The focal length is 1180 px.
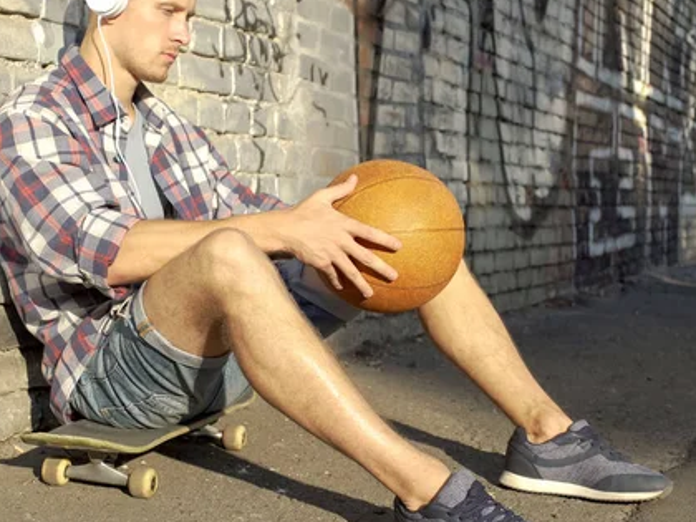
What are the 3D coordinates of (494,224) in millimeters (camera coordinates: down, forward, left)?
(-245, 7911, -985)

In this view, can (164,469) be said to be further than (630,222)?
No

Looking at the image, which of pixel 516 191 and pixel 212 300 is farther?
pixel 516 191

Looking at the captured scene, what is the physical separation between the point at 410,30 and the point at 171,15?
137 inches

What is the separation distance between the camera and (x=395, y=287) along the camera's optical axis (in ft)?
9.48

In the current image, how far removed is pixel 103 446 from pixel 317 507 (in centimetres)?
58

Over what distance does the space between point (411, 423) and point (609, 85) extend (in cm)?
728

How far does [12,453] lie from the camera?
3614 millimetres

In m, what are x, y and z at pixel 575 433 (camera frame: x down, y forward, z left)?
(0.48, 3.25, -0.63)

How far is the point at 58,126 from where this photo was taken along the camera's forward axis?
310 centimetres

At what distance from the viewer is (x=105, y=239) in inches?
114

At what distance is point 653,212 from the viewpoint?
510 inches

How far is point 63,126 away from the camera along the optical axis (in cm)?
311

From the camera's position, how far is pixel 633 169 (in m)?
11.9

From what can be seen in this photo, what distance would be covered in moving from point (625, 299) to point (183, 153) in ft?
22.5

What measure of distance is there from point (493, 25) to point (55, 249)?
17.8 ft

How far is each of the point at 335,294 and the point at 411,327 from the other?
3392mm

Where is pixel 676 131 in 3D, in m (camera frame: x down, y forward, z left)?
(-1.56, 14.19, -3.97)

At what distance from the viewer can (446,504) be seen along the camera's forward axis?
2571 mm

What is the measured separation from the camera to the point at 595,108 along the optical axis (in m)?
10.4

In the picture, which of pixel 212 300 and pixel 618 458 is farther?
pixel 618 458

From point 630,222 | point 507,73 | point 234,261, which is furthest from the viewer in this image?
point 630,222

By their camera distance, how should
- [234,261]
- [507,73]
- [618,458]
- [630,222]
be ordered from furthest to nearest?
[630,222], [507,73], [618,458], [234,261]
